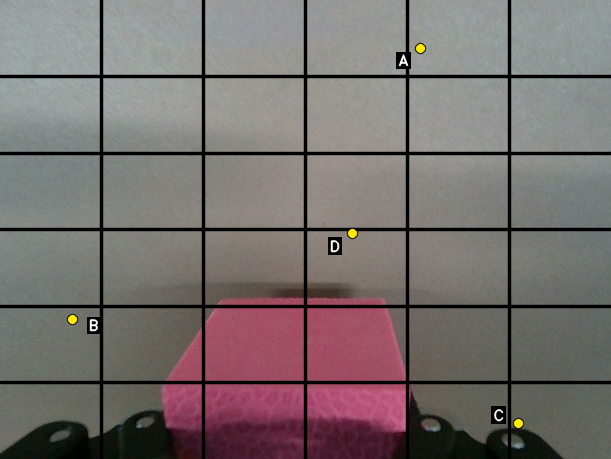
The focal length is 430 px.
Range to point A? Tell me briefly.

Close to 15.9 cm.

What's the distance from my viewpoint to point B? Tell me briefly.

Point B sits about 19.0 cm away.

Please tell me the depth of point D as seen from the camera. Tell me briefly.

Maybe 17.6 cm.

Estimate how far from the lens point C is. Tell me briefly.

19.2 cm from the camera.

